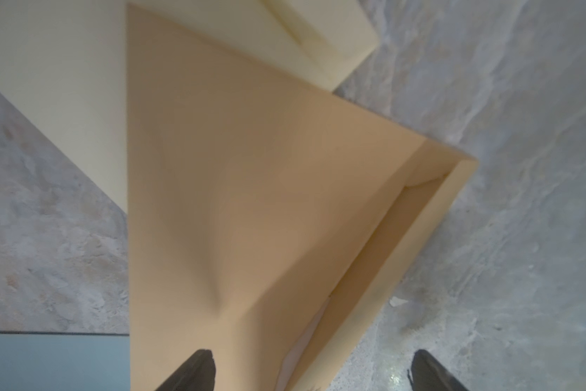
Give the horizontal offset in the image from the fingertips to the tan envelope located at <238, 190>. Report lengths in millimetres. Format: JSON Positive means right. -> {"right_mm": -28}
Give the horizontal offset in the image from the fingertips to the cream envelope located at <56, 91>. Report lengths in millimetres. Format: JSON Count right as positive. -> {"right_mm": -92}
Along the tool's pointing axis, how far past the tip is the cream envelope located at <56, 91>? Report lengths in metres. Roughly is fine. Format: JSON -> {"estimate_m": 0.03}
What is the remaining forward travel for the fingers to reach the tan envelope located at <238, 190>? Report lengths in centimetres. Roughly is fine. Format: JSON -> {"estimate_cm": 2}
